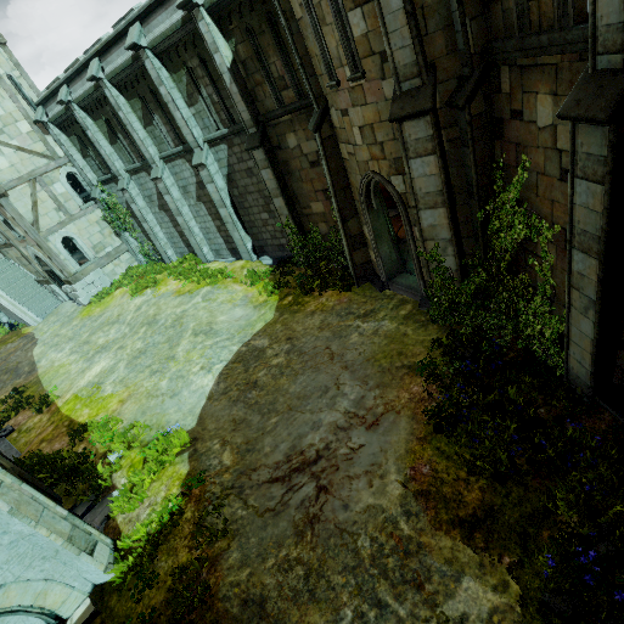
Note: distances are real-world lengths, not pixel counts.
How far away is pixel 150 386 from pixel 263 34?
11.9 metres

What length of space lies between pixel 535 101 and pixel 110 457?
13207 millimetres

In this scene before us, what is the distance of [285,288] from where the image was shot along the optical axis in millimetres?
16065

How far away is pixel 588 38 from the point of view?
486 centimetres

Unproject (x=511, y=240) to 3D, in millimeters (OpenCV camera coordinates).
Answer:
(4218, -1507, 7939)

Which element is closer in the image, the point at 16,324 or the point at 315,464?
the point at 315,464

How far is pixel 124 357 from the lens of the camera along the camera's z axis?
1606 centimetres

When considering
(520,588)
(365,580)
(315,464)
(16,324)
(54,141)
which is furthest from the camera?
(16,324)

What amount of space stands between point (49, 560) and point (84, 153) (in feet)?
74.0

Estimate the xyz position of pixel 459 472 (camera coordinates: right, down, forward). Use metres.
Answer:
(2.75, 2.99, 7.01)

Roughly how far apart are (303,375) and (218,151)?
11.1m

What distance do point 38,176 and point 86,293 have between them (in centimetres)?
684

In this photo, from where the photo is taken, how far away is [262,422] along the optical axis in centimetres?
1033

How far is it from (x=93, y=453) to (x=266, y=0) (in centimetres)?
1428

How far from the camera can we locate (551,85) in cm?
596

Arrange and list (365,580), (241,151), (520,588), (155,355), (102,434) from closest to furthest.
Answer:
1. (520,588)
2. (365,580)
3. (102,434)
4. (155,355)
5. (241,151)

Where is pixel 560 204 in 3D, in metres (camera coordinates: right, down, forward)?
(4.45, -1.91, 6.68)

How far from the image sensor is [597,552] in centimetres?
514

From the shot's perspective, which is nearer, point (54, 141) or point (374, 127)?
point (374, 127)

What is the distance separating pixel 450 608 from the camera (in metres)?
5.50

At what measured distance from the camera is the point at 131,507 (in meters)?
9.19

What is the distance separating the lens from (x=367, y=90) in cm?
903

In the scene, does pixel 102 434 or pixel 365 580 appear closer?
pixel 365 580
